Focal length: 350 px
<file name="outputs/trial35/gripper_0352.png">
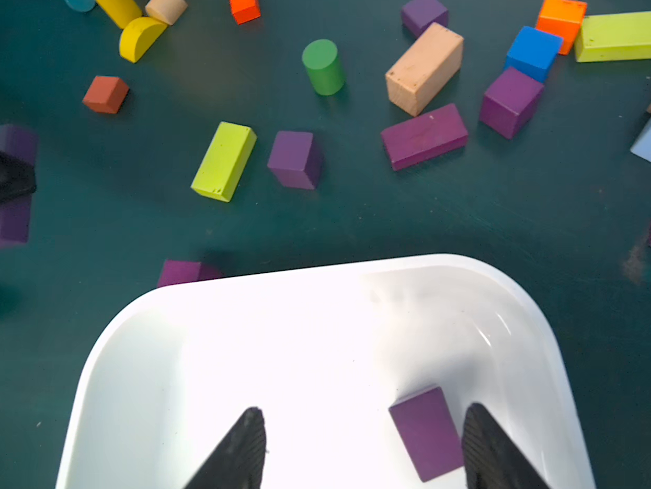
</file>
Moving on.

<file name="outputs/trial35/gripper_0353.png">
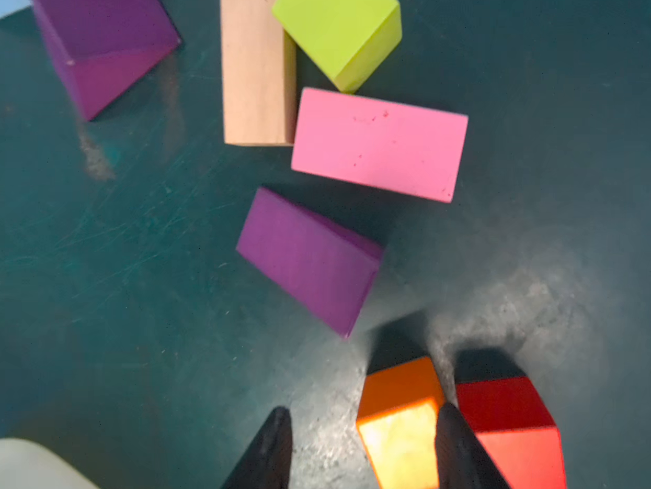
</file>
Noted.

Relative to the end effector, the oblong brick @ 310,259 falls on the left.
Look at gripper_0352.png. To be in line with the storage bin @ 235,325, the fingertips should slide 8.6 cm to the left.
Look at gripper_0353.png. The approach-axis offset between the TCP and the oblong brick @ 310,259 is 5.1 cm.
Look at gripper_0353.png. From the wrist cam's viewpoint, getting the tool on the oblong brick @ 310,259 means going up.
